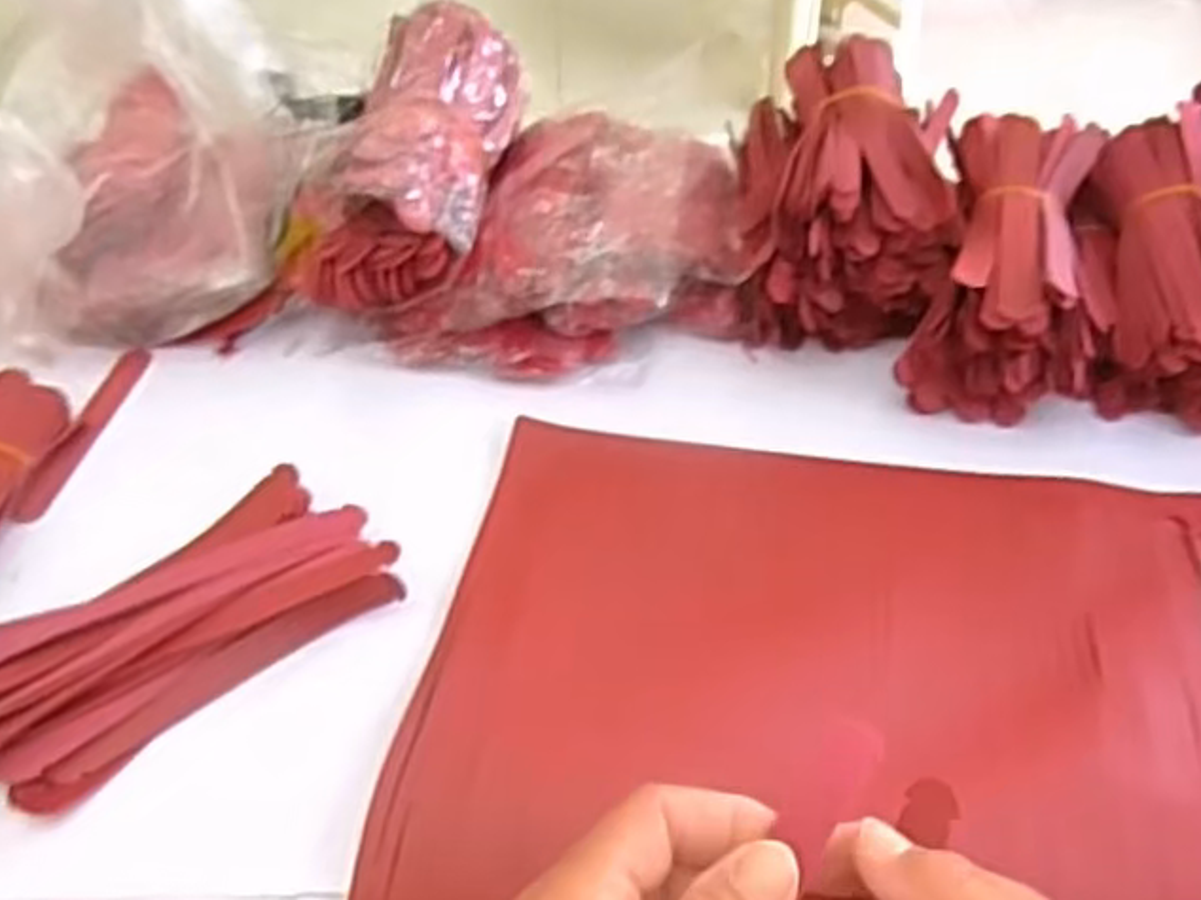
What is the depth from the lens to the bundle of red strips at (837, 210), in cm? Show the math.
Edge pixels: (853, 34), (853, 348)
Real span across the view ≈ 17.6 cm
Apparent span = 348 - 34 = 314 px
Focal length ≈ 1190 px
Depth = focal length * real span / apparent span = 1190 * 17.6 / 314 = 66.7 cm
